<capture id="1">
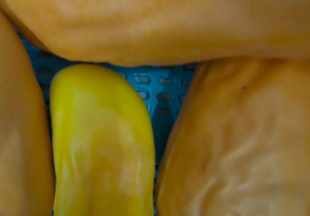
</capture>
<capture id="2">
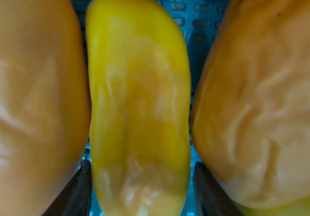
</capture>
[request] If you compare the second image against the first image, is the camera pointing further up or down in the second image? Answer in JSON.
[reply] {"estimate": "down"}
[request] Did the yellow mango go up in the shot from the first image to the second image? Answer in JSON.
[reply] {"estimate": "yes"}
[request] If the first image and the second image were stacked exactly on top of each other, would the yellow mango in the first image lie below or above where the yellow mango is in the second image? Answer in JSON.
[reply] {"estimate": "below"}
